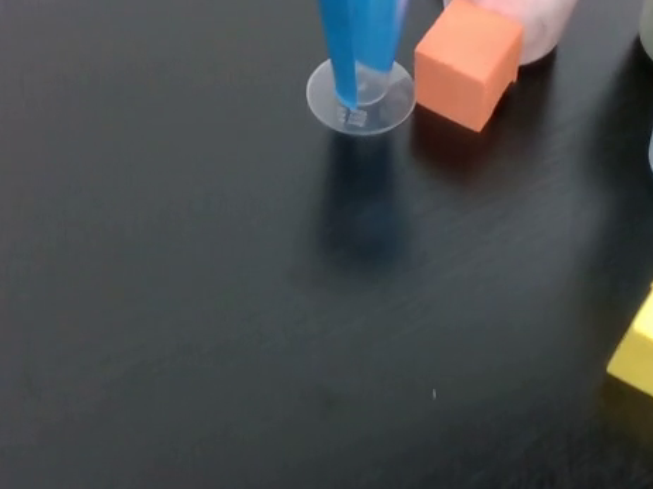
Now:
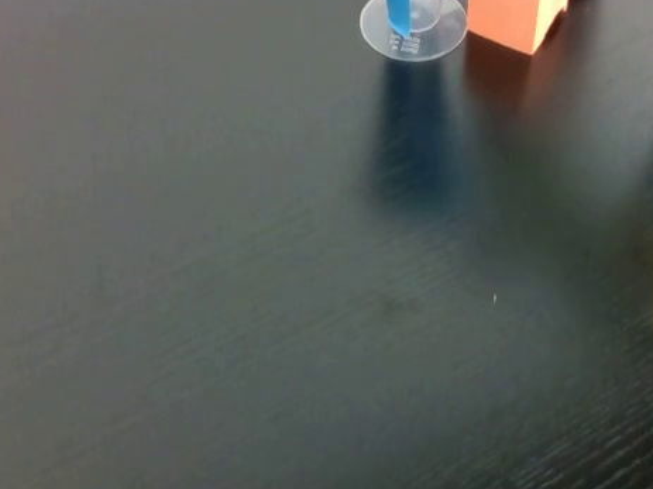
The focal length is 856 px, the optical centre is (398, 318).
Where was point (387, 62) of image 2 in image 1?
[333, 136]
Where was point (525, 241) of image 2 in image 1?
[467, 331]
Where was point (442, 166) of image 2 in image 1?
[387, 248]
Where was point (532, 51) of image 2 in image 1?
[479, 128]
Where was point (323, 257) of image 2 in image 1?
[264, 342]
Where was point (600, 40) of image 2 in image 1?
[549, 117]
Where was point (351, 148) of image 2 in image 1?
[297, 225]
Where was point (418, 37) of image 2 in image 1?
[365, 110]
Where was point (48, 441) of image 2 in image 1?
out of view
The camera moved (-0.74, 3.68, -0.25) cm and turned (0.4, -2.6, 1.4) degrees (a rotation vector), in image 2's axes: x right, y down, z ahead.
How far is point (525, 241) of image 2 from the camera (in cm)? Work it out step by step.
Same point in image 1: (467, 331)
Lens distortion: small
Corrected for the turn = (467, 331) rotated by (-0.4, 2.6, -1.4) degrees = (507, 335)
Shift in y = 335 - 241 = 94 px
Pixels from centre = 335 - 318 = 17 px
Depth = (focal length * move down - pixels from centre * move ahead) / shift = (856 * 3.68 - 17 * (-0.25)) / 94 = (3150.08 - (-4.25)) / 94 = 3154.33 / 94 = 33.6 cm
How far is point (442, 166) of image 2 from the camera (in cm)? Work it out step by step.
Same point in image 1: (387, 248)
Lens distortion: small
Corrected for the turn = (387, 248) rotated by (-0.4, 2.6, -1.4) degrees = (424, 254)
Shift in y = 254 - 166 = 88 px
Pixels from centre = 254 - 318 = -64 px
Depth = (focal length * move down - pixels from centre * move ahead) / shift = (856 * 3.68 - (-64) * (-0.25)) / 88 = (3150.08 - 16) / 88 = 3134.08 / 88 = 35.6 cm
